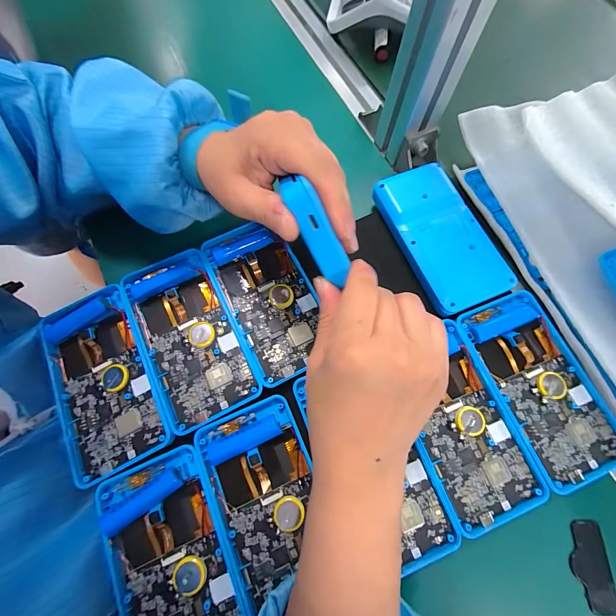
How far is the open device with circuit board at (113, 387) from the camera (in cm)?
23.6
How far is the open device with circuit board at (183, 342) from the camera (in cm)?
25.0
